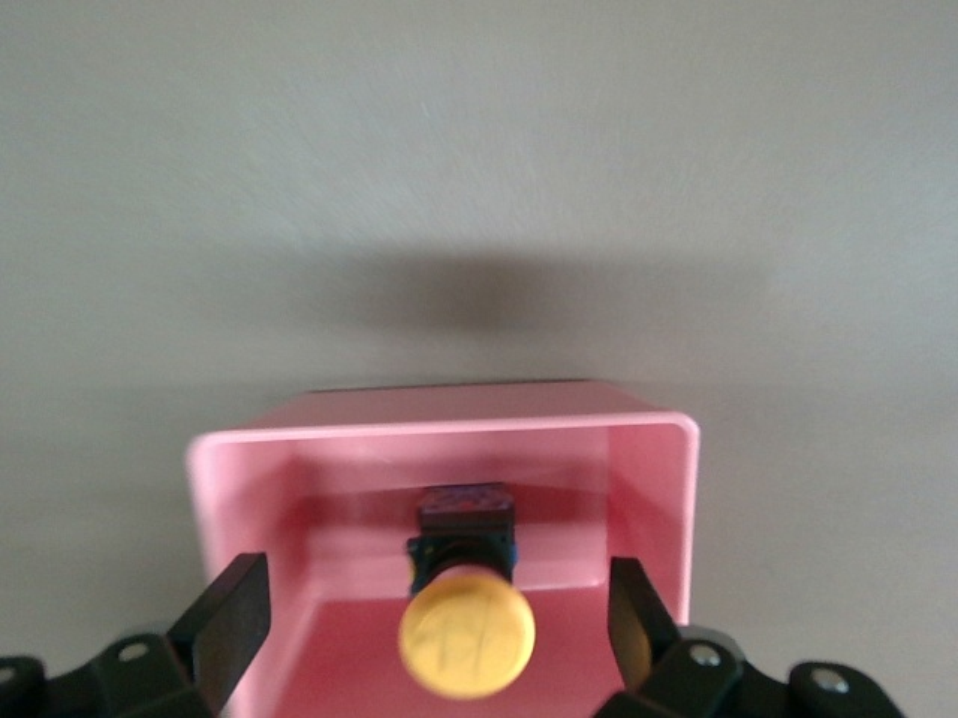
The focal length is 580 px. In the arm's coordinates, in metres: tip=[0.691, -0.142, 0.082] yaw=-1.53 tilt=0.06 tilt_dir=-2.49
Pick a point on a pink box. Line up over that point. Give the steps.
Pink box: at (451, 427)
Spot straight below the gripper: (448, 469)
Error right in the image ≈ 0.003 m
Error up in the image ≈ 0.038 m
Image right, in the arm's axes = (cos(yaw), sin(yaw)) = (cos(-1.53), sin(-1.53)) = (0.041, -0.999)
Image up, in the arm's axes = (-sin(yaw), cos(yaw)) = (0.999, 0.041)
Move = error right × image right + error up × image up = 0.003 × (0.041, -0.999) + 0.038 × (0.999, 0.041) = (0.038, -0.001) m
Goal = tip + move = (0.691, -0.142) + (0.038, -0.001) = (0.729, -0.143) m
Distance to move = √(0.038² + (-0.001)²) = 0.038 m
Lined up before the move (within 0.02 m)? 0.038 ≥ 0.02, so no
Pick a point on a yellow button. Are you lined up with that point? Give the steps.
Yellow button: at (466, 633)
Spot straight below the gripper: (448, 469)
Error right in the image ≈ 0.006 m
Error up in the image ≈ -0.018 m
Image right, in the arm's axes = (cos(yaw), sin(yaw)) = (cos(-1.53), sin(-1.53)) = (0.041, -0.999)
Image up, in the arm's axes = (-sin(yaw), cos(yaw)) = (0.999, 0.041)
Move = error right × image right + error up × image up = 0.006 × (0.041, -0.999) + (-0.018) × (0.999, 0.041) = (-0.018, -0.007) m
Goal = tip + move = (0.691, -0.142) + (-0.018, -0.007) = (0.673, -0.149) m
Distance to move = √((-0.018)² + (-0.007)²) = 0.019 m
Lined up (within 0.02 m)? 0.019 < 0.02, so yes
